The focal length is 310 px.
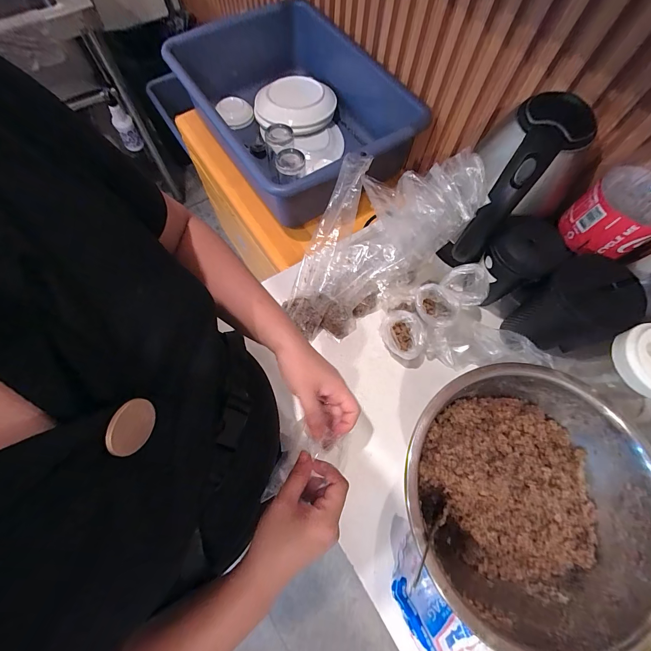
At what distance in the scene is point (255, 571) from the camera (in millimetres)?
260

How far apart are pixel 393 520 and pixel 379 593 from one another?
0.081m

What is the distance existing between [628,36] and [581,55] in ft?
0.151

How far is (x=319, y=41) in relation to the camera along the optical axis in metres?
0.732

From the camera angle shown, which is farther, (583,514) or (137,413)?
(583,514)

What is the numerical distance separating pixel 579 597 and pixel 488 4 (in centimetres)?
77.1

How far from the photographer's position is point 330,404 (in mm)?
352

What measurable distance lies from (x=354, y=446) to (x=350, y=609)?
880 millimetres

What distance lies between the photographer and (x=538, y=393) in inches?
16.24

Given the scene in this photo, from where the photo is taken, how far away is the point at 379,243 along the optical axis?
473 mm

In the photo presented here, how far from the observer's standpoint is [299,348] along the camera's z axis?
32.6 cm

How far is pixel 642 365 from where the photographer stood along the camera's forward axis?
1.096 ft

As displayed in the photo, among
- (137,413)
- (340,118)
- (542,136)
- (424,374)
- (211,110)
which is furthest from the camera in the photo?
(340,118)

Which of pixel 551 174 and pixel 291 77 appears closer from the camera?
pixel 551 174

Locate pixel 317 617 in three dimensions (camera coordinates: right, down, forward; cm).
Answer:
(-2.7, 91.9, 97.6)

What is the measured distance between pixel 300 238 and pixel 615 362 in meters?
0.539

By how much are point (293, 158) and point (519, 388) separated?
545 mm

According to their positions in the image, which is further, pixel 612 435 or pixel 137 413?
pixel 612 435

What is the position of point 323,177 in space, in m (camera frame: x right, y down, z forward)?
(-0.004, -0.252, 0.527)

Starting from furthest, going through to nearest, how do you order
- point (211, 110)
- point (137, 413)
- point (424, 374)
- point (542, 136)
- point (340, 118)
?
point (340, 118)
point (211, 110)
point (424, 374)
point (542, 136)
point (137, 413)

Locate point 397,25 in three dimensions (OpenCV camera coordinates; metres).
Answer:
(0.150, -0.621, 0.643)

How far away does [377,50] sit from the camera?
737mm

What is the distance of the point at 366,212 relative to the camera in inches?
27.14
